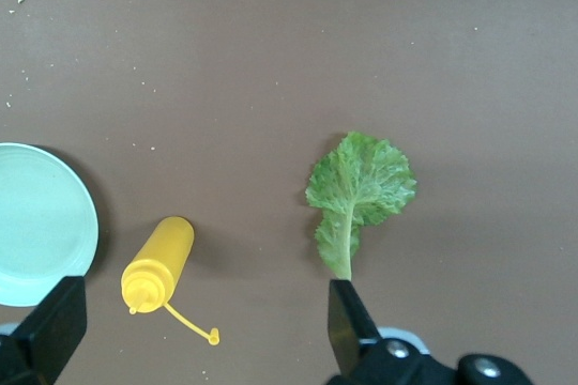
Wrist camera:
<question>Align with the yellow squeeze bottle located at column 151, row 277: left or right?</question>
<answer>left</answer>
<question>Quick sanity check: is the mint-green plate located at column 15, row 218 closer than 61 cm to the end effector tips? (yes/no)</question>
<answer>yes</answer>
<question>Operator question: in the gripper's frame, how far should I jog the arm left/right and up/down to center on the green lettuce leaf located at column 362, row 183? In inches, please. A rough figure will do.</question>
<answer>6 in to the right, 1 in down</answer>
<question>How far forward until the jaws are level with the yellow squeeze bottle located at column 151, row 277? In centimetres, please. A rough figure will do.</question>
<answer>18 cm</answer>
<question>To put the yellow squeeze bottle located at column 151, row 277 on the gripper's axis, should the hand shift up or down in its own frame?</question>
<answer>down</answer>
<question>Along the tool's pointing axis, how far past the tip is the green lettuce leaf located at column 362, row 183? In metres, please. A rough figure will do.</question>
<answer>0.31 m</answer>
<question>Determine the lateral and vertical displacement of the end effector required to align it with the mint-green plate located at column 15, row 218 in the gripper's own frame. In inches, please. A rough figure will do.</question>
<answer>10 in to the left, 3 in down</answer>
